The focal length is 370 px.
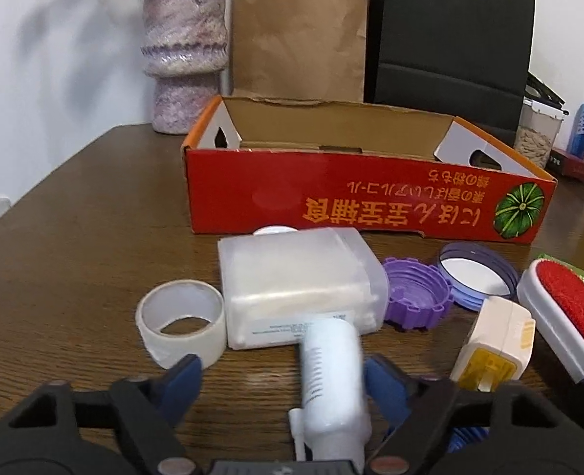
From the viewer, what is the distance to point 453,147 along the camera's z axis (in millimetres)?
450

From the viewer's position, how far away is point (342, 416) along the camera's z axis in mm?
125

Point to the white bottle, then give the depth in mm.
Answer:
(331, 385), 138 mm

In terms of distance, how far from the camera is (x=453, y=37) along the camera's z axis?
44.0cm

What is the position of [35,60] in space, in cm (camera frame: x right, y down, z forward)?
(-49.8, -36.4, 52.5)

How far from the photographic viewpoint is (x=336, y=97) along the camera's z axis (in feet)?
1.70

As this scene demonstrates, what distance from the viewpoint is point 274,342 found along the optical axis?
0.579 feet

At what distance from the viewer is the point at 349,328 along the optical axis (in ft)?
0.55

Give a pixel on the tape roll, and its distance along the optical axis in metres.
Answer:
(182,321), 0.196 metres

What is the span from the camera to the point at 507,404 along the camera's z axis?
2.95 inches

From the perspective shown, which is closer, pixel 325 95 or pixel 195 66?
pixel 195 66

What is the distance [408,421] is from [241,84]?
0.56m

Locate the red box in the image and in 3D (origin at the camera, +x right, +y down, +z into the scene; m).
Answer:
[365, 199], at (0.055, -0.029, 0.270)

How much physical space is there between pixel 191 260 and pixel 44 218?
0.18 metres

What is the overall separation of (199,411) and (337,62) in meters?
0.50

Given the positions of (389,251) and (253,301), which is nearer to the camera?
(253,301)

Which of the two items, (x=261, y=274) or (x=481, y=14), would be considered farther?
(x=481, y=14)

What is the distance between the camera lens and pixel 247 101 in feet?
1.43

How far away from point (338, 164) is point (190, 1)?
35.4 centimetres

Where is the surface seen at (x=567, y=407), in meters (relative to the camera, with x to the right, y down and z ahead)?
(0.162, 0.093, 0.150)
